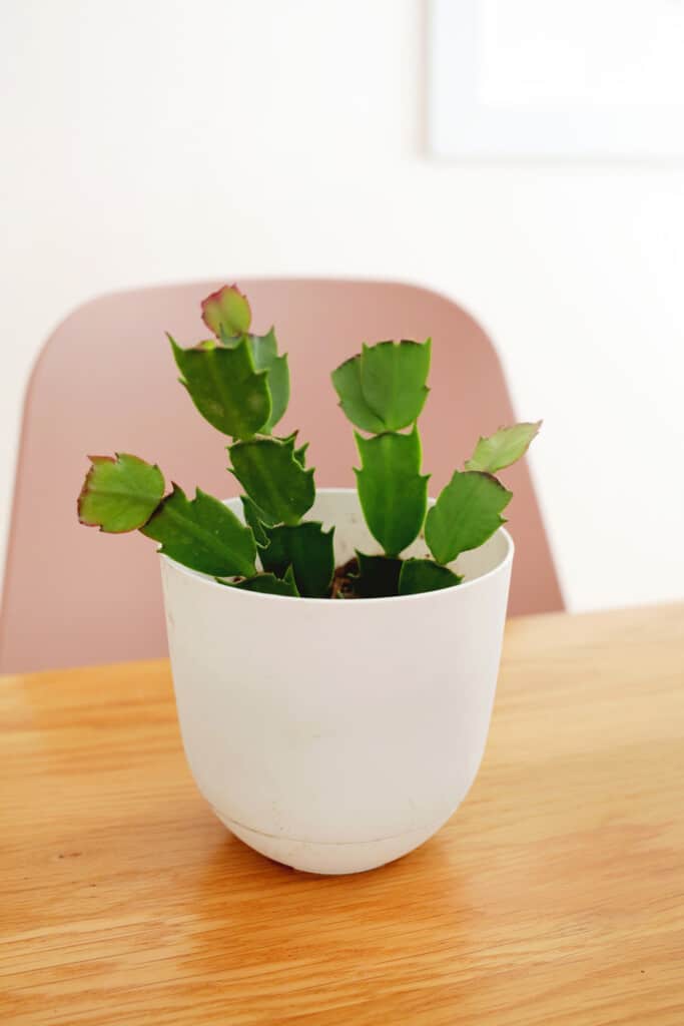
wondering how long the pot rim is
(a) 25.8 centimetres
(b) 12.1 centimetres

(b) 12.1 centimetres

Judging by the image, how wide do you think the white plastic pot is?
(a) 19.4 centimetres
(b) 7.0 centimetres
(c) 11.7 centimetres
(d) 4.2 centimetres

(c) 11.7 centimetres

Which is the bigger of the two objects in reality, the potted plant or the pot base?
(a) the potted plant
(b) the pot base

(a) the potted plant

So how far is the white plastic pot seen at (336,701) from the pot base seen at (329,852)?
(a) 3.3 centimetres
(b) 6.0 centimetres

(b) 6.0 centimetres

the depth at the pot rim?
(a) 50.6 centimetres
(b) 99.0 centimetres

(a) 50.6 centimetres

